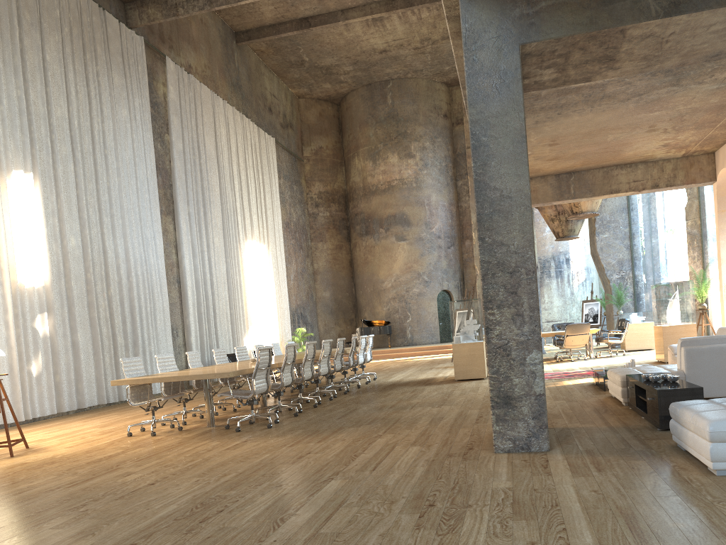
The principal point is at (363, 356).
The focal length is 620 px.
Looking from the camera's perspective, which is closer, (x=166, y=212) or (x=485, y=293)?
(x=485, y=293)

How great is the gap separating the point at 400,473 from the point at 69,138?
36.0 feet

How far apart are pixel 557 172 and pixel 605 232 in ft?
22.4

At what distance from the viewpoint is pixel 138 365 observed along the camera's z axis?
844cm

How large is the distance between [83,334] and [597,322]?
1591cm

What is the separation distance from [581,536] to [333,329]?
990 inches

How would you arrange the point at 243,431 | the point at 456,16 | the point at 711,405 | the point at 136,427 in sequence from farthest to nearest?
the point at 136,427 → the point at 243,431 → the point at 456,16 → the point at 711,405

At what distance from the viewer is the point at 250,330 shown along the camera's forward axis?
20141mm

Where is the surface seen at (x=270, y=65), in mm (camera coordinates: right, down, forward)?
(-3546, -11151, 23881)

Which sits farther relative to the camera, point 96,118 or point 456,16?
point 96,118

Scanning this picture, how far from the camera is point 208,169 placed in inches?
713

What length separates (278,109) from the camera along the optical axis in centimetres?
2473

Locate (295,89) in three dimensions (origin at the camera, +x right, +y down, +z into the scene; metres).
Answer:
(-2.87, -11.30, 26.40)

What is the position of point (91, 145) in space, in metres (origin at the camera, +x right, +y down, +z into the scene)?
(-5.63, -4.36, 12.90)

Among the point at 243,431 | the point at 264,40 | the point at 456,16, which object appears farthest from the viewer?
the point at 264,40

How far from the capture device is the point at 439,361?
19154 millimetres

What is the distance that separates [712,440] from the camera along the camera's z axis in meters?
3.91

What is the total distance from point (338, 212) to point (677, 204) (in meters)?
22.9

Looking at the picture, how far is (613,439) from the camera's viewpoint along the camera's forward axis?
5.32 meters

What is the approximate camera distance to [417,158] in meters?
26.3

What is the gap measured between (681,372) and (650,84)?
3631mm

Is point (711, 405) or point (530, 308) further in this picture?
point (530, 308)

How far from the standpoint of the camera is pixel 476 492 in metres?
4.04
